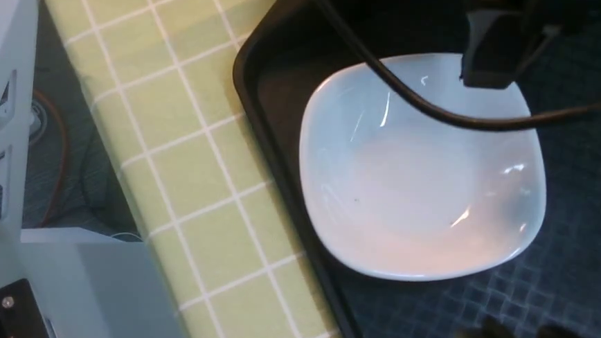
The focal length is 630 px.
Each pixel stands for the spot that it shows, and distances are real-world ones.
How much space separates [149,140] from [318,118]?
0.111 m

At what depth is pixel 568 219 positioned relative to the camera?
36.4 centimetres

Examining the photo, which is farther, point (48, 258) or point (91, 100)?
point (48, 258)

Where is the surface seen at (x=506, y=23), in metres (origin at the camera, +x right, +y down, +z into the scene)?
(0.082, -0.058, 0.259)

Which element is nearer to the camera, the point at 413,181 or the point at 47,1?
the point at 413,181

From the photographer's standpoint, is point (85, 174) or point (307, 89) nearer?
point (307, 89)

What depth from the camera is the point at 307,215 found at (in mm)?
364

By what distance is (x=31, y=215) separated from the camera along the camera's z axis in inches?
45.36

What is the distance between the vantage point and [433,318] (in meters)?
0.349

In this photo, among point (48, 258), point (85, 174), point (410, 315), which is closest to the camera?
point (410, 315)

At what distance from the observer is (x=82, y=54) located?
0.416 m

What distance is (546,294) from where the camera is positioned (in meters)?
0.351

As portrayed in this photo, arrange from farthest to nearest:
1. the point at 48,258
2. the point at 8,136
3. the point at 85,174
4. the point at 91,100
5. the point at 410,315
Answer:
the point at 85,174 > the point at 48,258 > the point at 8,136 > the point at 91,100 > the point at 410,315

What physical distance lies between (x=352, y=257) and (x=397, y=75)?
0.361 ft

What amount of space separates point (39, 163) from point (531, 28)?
3.594ft

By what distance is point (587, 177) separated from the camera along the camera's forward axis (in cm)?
37.2

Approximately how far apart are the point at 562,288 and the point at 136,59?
29.5 cm

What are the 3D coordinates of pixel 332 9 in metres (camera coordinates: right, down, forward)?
(0.019, -0.097, 0.392)

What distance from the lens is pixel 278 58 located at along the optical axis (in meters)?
0.405

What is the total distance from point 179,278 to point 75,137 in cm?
90.2

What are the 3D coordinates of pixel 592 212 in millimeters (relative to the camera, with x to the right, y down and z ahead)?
(166, 25, 365)

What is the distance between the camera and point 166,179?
15.21 inches

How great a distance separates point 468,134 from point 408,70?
0.050 meters
